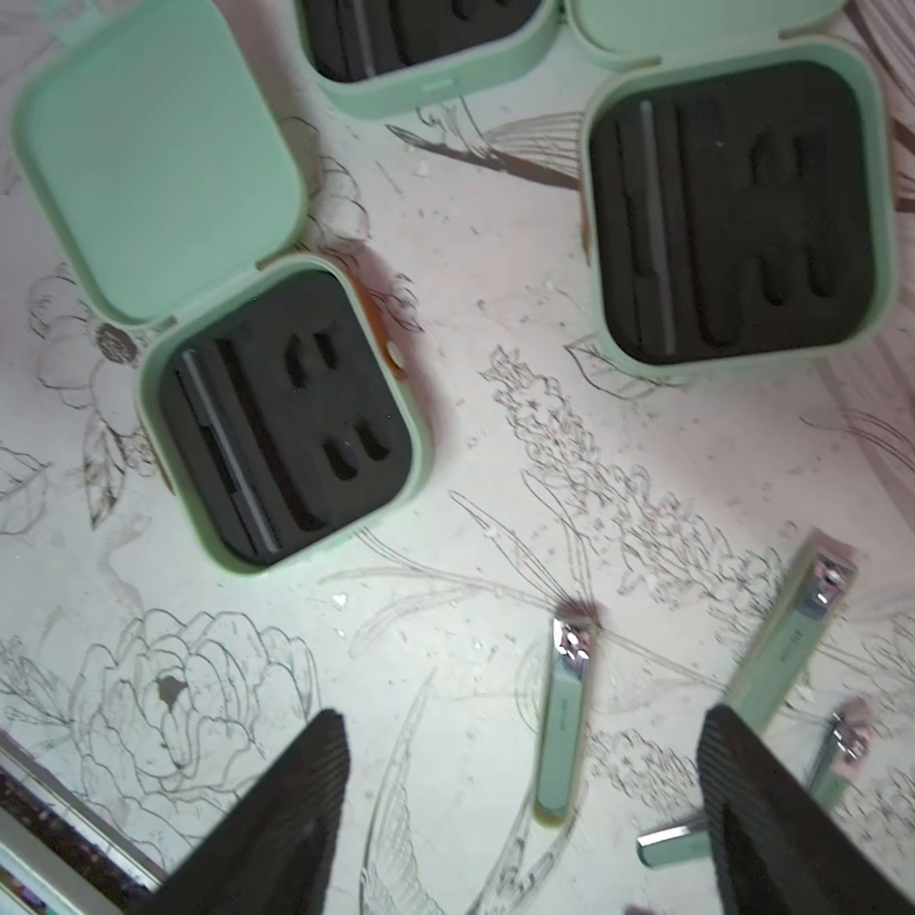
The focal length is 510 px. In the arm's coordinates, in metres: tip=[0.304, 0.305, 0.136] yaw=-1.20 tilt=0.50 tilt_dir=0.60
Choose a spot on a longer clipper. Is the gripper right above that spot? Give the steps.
Longer clipper: pixel (789, 641)
Spot straight below the gripper: (561, 581)
Offset right in the picture ≈ 0.089 m
Offset up in the picture ≈ -0.015 m
Picture right, in the arm's axes = (cos(yaw), sin(yaw)) = (cos(-1.20), sin(-1.20)) = (0.362, -0.932)
Picture up, in the arm's axes = (-sin(yaw), cos(yaw)) = (0.932, 0.362)
Move = offset right × picture right + offset up × picture up = 0.089 × (0.362, -0.932) + (-0.015) × (0.932, 0.362) = (0.018, -0.088) m
Goal = tip + move = (0.304, 0.305) + (0.018, -0.088) = (0.322, 0.217) m
Length of the move = √(0.018² + (-0.088)²) = 0.090 m
Lined up (within 0.02 m)? 0.090 ≥ 0.02, so no
